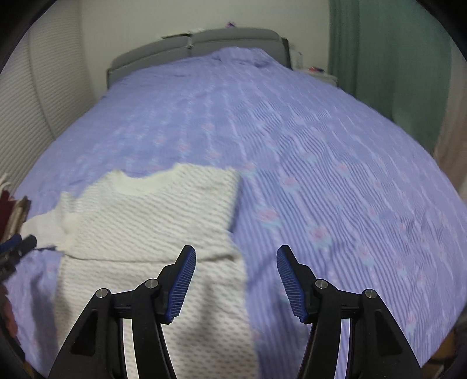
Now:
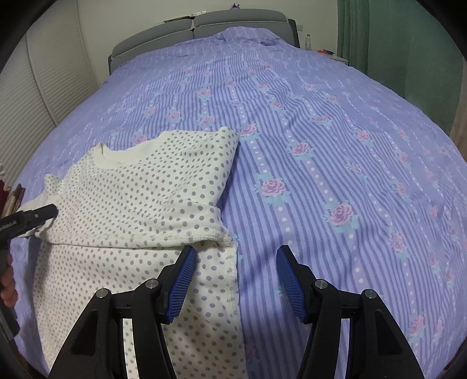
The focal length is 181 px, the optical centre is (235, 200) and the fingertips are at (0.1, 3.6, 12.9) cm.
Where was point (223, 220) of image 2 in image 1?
[233, 241]
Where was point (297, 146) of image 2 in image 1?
[287, 181]
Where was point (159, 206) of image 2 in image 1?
[183, 229]
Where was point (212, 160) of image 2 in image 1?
[222, 195]
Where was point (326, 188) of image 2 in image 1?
[308, 214]
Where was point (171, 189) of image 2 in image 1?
[191, 216]
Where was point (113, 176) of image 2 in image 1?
[135, 202]
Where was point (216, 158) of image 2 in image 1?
[225, 193]
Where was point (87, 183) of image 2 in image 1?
[110, 206]
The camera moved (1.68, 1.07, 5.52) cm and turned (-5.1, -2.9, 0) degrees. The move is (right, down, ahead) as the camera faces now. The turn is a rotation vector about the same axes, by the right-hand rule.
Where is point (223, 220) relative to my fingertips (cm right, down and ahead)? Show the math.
In image 1: (233, 241)
Lens distortion: small
Corrected for the turn = (233, 241) rotated by (5.1, 2.9, 0) degrees = (242, 224)
Parallax in x = 242 - 223 = 19 px
Pixels from centre = 242 - 235 = 7 px
Depth = (focal length * move right - pixels from centre * move ahead) / parallax = (181 * 1.68 - 7 * 5.52) / 19 = (304.08 - 38.64) / 19 = 265.44 / 19 = 14.0 cm
Right of the camera = (x - centre x) * depth / focal length = (223 - 235) * 14.0 / 181 = -0.9 cm
Down from the camera = (y - centre y) * depth / focal length = (220 - 200) * 14.0 / 181 = 1.5 cm
Offset = (right, down, depth) - fingertips = (-0.9, 1.5, 14.0) - (0.1, 3.6, 12.9) = (-1.0, -2.1, 1.1) cm
Between the fingers? maybe
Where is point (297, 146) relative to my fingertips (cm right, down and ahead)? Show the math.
In image 1: (287, 181)
Lens distortion: too large to triangulate
Depth by eye ~ 18.1 cm
Right of the camera ~ 6.7 cm
Down from the camera ~ -5.9 cm
Offset = (right, down, depth) - fingertips = (6.7, -5.9, 18.1) - (0.1, 3.6, 12.9) = (6.6, -9.5, 5.2) cm
Between the fingers? no
